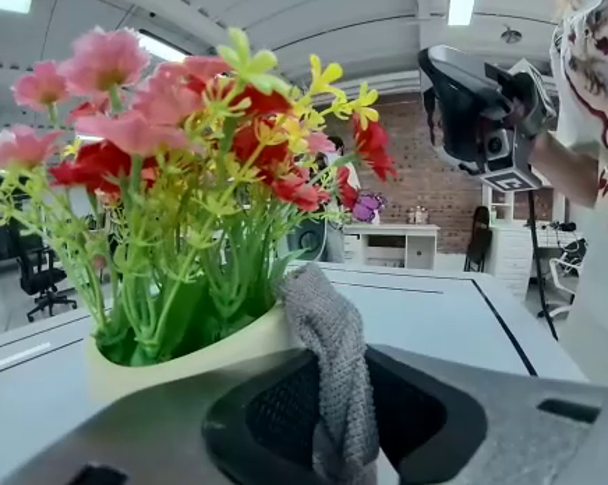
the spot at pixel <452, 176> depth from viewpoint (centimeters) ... 223.8
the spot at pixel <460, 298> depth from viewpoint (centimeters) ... 25.3
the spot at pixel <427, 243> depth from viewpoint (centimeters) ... 223.4
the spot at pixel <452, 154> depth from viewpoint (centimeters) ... 19.5
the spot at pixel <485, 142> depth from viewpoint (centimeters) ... 17.3
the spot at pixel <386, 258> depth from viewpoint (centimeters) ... 263.4
